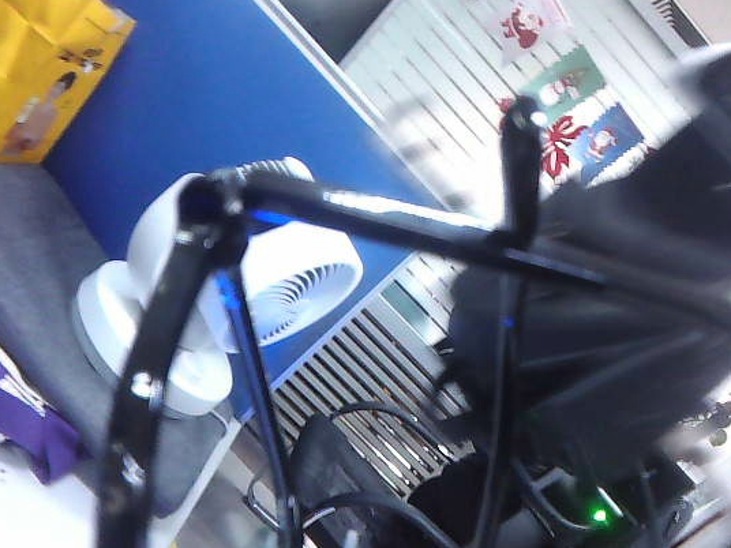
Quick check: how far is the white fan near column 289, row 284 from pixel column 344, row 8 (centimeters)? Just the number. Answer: 47.9
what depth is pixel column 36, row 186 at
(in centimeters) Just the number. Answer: 77.6
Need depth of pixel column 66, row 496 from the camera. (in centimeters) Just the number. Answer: 57.6
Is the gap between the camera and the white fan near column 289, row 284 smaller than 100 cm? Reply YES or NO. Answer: YES.
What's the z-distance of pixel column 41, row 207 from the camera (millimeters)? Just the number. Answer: 754
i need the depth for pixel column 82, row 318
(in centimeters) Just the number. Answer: 66.4
